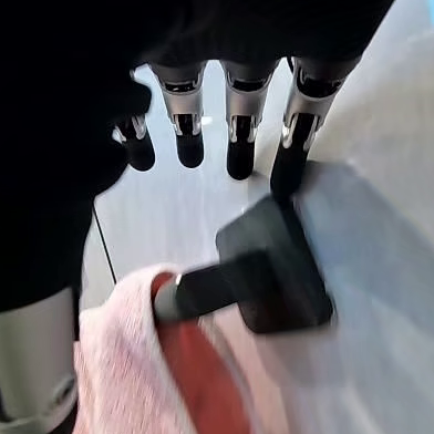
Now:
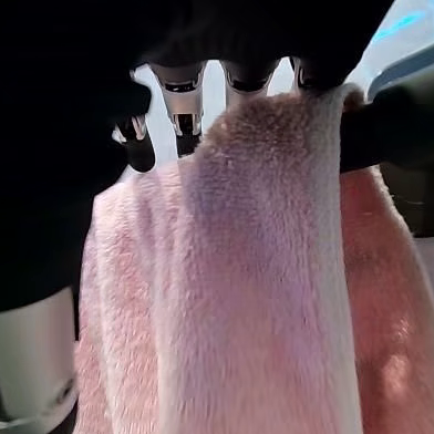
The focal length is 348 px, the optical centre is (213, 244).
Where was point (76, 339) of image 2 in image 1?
on the gripper
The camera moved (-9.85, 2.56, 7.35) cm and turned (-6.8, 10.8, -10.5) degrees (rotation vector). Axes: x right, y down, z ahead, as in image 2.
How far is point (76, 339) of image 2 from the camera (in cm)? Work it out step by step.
Same point in image 1: it moves with the camera, so can't triangulate
Depth by eye ≈ 8.1 cm
